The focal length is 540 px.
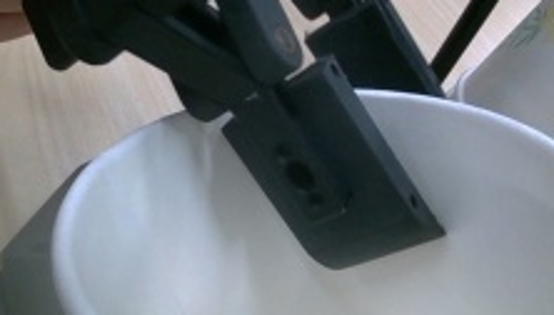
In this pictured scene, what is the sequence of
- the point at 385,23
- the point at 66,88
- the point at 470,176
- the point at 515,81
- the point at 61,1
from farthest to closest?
the point at 66,88 → the point at 515,81 → the point at 385,23 → the point at 470,176 → the point at 61,1

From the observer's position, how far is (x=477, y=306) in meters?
0.09

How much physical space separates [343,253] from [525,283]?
0.03 metres

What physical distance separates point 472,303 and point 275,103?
0.05 meters

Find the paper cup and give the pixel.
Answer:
(335, 281)

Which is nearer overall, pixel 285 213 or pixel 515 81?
pixel 285 213

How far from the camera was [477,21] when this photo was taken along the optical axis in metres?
0.15

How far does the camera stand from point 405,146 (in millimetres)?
95

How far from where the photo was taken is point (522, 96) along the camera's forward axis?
158 mm

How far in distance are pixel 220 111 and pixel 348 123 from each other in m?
0.02

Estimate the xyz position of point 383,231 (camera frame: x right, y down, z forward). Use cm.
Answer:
(1.6, 1.1, 8.5)

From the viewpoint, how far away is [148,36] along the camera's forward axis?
0.07m

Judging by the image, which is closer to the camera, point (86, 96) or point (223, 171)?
point (223, 171)

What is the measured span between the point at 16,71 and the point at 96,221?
0.17m

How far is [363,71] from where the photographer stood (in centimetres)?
14.1

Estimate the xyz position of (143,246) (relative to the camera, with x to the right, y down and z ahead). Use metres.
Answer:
(-0.021, 0.014, 0.086)

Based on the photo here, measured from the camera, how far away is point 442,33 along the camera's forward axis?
0.35 metres

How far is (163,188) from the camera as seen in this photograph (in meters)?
0.09
